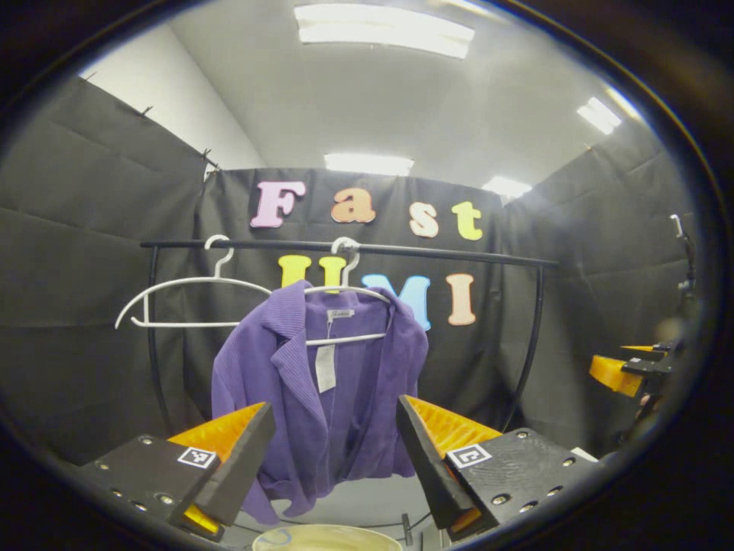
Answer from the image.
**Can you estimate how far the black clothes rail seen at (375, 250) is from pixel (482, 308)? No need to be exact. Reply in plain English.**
It comes to 0.89 m.

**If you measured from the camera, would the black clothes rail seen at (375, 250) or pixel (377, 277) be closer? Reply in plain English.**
Looks like the black clothes rail seen at (375, 250).

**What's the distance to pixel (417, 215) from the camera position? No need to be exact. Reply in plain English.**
It's about 1.21 m away.

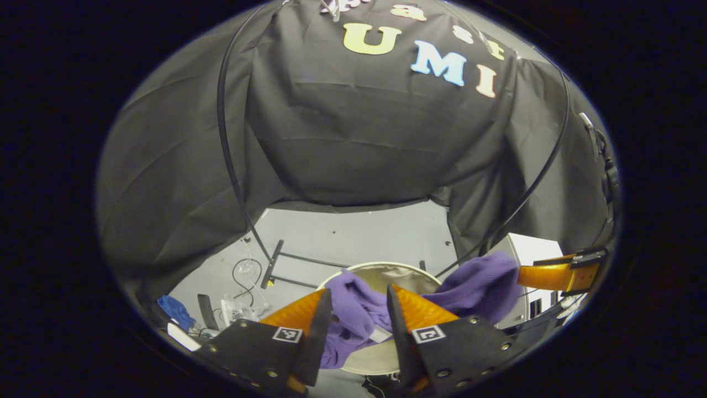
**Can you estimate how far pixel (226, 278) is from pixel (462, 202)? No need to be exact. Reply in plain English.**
It comes to 1.65 m.

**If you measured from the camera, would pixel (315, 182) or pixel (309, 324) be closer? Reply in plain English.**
Looks like pixel (309, 324).

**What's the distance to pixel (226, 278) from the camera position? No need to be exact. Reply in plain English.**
It's about 0.71 m away.

